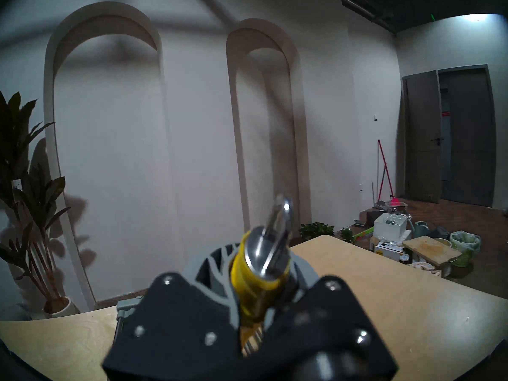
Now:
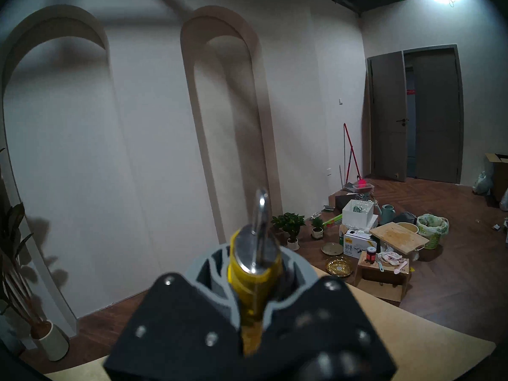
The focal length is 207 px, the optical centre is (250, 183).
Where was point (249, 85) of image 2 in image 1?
[286, 95]
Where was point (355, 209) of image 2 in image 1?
[387, 222]
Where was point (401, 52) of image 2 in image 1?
[436, 72]
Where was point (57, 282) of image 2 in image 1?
[84, 262]
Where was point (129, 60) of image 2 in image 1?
[179, 61]
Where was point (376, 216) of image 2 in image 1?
[409, 232]
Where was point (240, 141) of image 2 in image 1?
[273, 147]
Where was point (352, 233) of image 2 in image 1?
[384, 245]
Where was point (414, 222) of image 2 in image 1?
[448, 238]
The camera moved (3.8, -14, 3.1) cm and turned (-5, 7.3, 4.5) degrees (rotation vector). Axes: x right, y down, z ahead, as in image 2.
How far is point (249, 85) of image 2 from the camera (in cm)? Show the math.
Match in image 1: (286, 95)
Lens distortion: small
Without the rotation = (286, 95) rotated by (5, -7.3, -4.5) degrees = (252, 72)
Shift in y = 72 - 85 = -13 px
Pixels from centre = 72 - 183 = -111 px
Depth = (focal length · move down - pixels from centre · move ahead) / shift = (207 · (-14) - (-111) · 3.1) / (-13) = (-2898 - (-344.1)) / (-13) = -2553.9 / (-13) = 196.5 cm
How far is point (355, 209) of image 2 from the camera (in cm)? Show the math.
Match in image 1: (387, 222)
Lens distortion: too large to triangulate
Depth by eye ≈ 189.1 cm
